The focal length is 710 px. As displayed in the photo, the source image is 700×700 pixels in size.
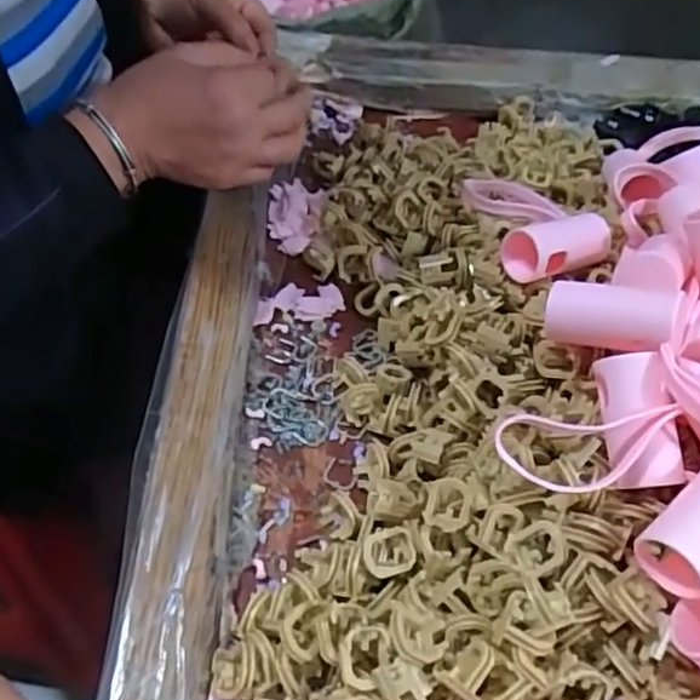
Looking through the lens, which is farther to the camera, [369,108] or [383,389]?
[369,108]

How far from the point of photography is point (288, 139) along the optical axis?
492mm

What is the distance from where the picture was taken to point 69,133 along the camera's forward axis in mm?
437

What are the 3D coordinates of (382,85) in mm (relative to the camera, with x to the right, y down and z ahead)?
(28, -228, 616)

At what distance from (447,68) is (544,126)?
0.324 ft

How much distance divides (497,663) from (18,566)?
52.1 cm

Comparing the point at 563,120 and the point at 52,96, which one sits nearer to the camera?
the point at 52,96

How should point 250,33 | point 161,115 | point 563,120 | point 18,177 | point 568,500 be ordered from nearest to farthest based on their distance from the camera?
1. point 568,500
2. point 18,177
3. point 161,115
4. point 250,33
5. point 563,120

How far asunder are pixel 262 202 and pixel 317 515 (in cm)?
24.4

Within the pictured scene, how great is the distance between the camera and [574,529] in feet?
1.035

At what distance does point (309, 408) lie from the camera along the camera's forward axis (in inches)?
16.74

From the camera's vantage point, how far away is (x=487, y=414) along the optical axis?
38.6 centimetres

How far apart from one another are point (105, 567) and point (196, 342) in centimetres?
35.1

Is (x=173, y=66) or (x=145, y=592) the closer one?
(x=145, y=592)

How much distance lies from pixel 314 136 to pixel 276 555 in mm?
364

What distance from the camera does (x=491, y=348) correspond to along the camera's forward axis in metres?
0.398

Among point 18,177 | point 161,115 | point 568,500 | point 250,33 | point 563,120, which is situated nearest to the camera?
point 568,500

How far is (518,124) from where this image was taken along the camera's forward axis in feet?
1.986

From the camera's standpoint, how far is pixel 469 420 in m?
0.389

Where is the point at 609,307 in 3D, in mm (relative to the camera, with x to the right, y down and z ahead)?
(126, -21, 345)

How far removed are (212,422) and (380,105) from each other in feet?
1.158

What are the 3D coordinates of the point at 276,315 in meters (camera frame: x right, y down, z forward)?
(-0.048, -0.023, 0.471)

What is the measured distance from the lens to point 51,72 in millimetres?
469
